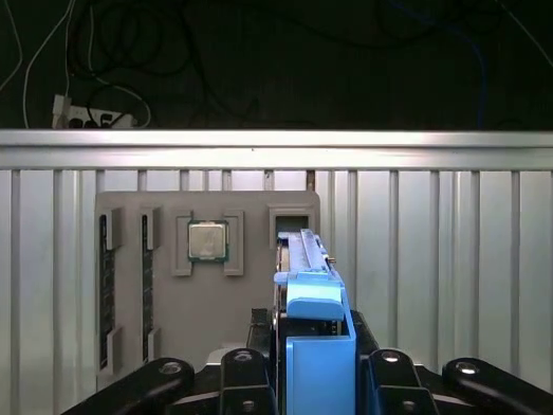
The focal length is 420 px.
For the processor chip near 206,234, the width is 3.4 cm.
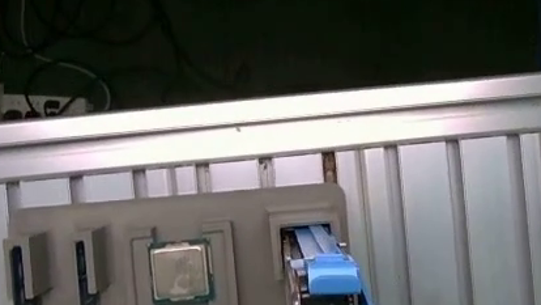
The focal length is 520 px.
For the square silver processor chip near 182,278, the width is 3.4 cm.
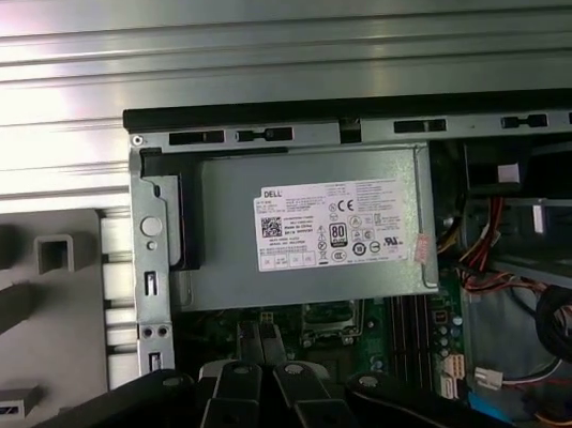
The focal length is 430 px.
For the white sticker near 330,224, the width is 4.2 cm.
